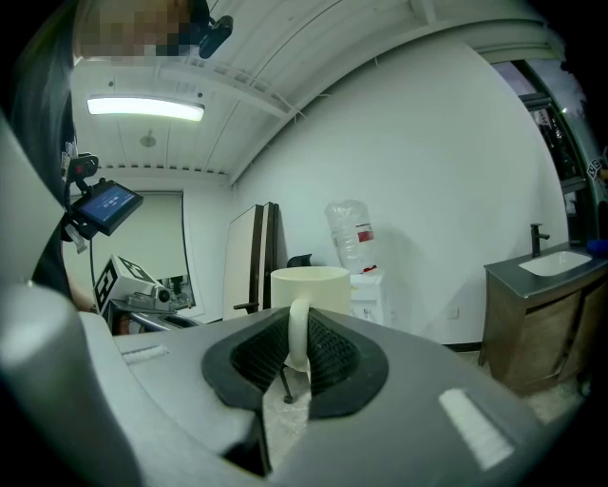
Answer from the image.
### Which is nearer in depth, the spot at (203, 131) or the cup @ (310, 284)?
The cup @ (310, 284).

### Where along the depth axis is the spot at (274, 221), counting from the camera (cm)? Round it.
170 cm.

### From where this photo was taken, how far away is the spot at (219, 125) (cm)? Round it.
135 cm.

### Report the depth value at the spot at (412, 323). I need it in cm. Round it.
85 cm.

### I'd like the distance from the camera to the spot at (188, 146). I need it in cm. Round it.
147 cm.

### What distance is there between the cup @ (310, 284) and the spot at (412, 323) (cm)? Round it.
125 cm.

### Report the depth value at the spot at (197, 126). I need it in cm. Round it.
124 cm.

